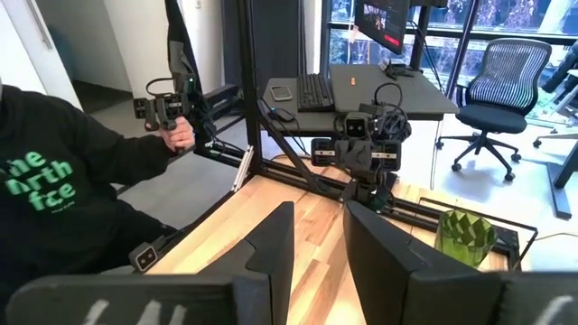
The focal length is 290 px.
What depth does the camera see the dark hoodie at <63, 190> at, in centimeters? 82 centimeters
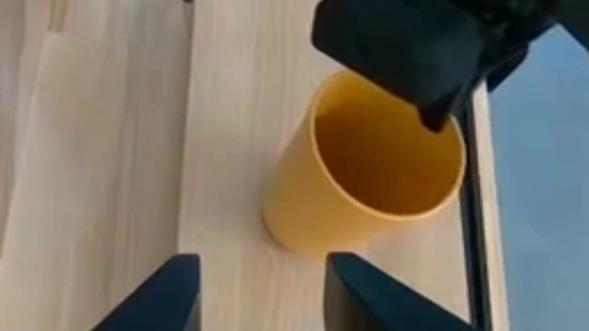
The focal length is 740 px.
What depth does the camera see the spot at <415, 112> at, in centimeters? 42 centimeters
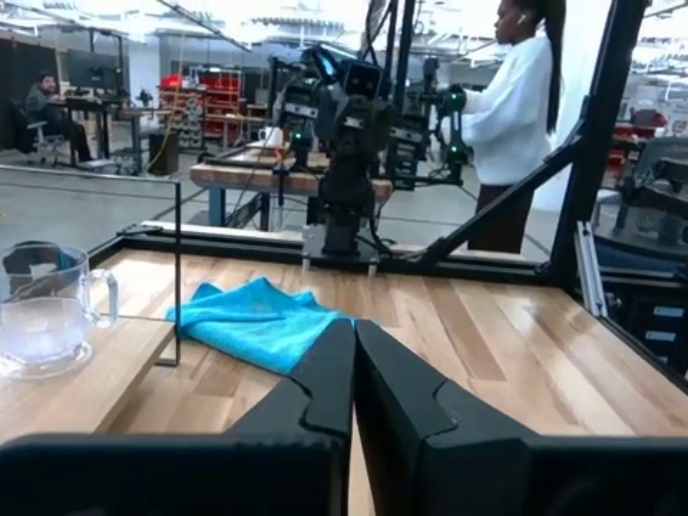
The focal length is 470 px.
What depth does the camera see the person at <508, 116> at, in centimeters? 193 centimeters
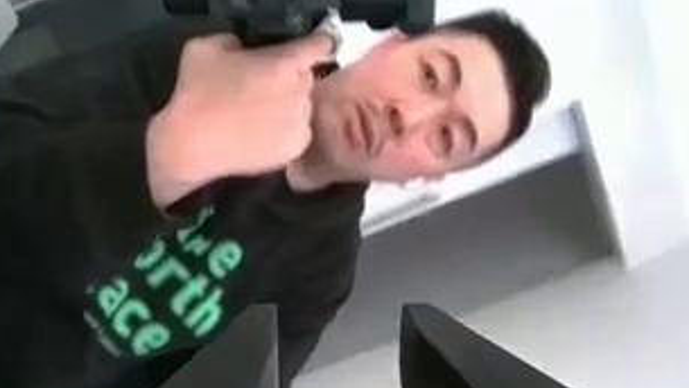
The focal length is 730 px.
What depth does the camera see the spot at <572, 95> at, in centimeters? 275 centimeters
